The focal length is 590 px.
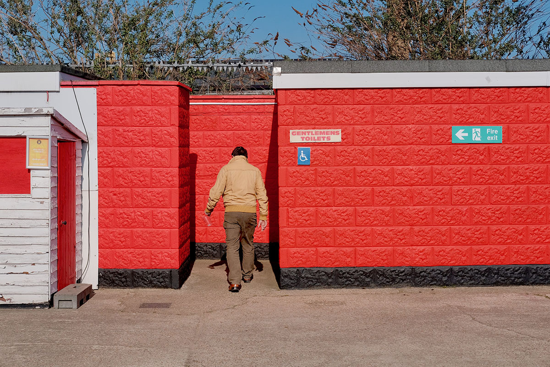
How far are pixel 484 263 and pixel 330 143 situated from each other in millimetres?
2757

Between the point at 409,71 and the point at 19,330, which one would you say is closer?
the point at 19,330

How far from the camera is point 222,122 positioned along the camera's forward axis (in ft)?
35.0

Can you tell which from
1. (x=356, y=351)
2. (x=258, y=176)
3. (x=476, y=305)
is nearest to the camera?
(x=356, y=351)

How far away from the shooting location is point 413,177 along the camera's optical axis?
26.9 feet

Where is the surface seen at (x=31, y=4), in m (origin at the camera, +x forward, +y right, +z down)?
(14.73, -6.13, -4.49)

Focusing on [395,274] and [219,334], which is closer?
[219,334]

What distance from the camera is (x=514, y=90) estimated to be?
8.18m

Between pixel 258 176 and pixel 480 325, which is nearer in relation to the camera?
pixel 480 325

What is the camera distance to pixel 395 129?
816cm

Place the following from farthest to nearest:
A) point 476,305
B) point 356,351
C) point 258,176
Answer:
point 258,176 → point 476,305 → point 356,351

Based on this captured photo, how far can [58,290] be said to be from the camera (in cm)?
750

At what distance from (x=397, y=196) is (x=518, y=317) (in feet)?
7.57

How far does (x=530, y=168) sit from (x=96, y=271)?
248 inches

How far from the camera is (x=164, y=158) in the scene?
8.34 m

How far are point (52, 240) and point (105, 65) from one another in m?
7.29

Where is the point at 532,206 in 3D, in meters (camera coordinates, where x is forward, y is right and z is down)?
(8.27, 3.63, 0.33)

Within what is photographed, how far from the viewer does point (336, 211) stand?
8188mm

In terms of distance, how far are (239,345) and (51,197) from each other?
314 cm

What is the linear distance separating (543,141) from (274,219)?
187 inches

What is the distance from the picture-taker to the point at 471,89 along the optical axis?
8.16 meters

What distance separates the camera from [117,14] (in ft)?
48.4

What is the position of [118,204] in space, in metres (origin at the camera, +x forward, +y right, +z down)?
(8.36, -2.24, 0.30)
